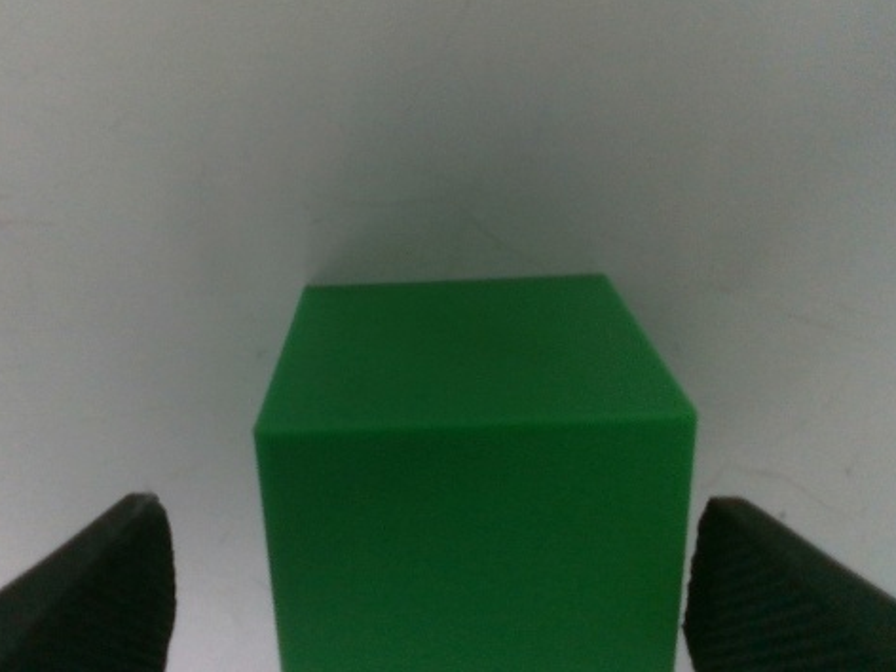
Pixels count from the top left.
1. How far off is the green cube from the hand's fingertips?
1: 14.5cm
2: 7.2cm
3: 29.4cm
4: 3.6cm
4
